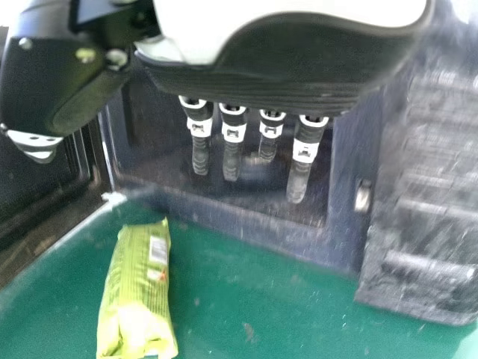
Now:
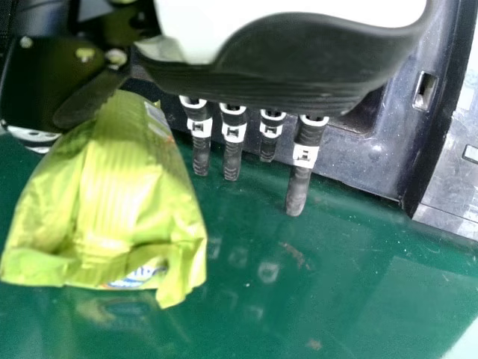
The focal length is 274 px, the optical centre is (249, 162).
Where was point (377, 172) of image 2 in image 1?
[337, 256]
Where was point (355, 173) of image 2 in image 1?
[320, 256]
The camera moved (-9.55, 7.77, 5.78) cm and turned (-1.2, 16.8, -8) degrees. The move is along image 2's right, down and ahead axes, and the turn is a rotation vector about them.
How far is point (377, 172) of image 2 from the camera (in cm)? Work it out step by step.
Match in image 1: (337, 256)
Lens distortion: too large to triangulate
Depth by eye ≈ 18.5 cm
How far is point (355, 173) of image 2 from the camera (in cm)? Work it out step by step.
Match in image 1: (320, 256)
Lens distortion: too large to triangulate
Depth by eye ≈ 19.1 cm
